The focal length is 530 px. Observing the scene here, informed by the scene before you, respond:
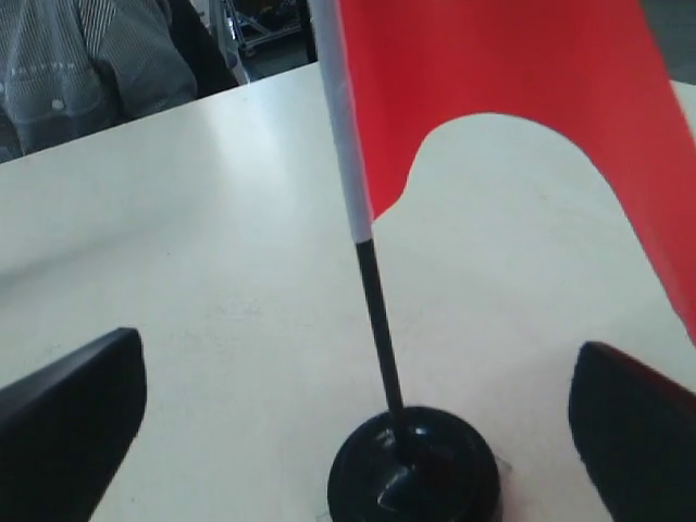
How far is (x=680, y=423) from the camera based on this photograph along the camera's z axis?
0.077 m

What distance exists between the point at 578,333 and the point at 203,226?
0.931ft

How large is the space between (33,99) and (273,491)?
707 millimetres

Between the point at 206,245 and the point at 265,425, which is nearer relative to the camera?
the point at 265,425

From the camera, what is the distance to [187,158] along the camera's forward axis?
56.1cm

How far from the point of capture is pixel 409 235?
350 millimetres

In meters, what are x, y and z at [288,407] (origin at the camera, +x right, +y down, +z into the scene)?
(-0.027, 0.078, 0.251)

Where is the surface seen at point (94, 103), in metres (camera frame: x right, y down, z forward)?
(-0.345, -0.186, 0.738)

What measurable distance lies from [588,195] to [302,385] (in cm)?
21.7

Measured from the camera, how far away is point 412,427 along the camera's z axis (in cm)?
20.7

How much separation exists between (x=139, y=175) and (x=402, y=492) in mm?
453

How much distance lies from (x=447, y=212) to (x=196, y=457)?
0.217 meters

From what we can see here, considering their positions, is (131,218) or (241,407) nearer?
(241,407)

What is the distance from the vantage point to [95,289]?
37.9 centimetres

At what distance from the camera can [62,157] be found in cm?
65.7

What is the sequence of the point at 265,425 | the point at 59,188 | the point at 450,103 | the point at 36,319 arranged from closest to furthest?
the point at 450,103
the point at 265,425
the point at 36,319
the point at 59,188

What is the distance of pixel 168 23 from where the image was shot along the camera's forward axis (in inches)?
31.04

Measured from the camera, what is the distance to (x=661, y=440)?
0.251 ft

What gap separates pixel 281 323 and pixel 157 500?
10.8 centimetres

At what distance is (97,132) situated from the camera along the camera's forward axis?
2.539 ft

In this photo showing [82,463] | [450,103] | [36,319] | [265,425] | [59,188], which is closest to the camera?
[82,463]

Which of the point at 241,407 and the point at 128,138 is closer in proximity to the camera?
the point at 241,407

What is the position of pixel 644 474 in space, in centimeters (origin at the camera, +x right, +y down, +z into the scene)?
(4.2, 3.3, 7.6)
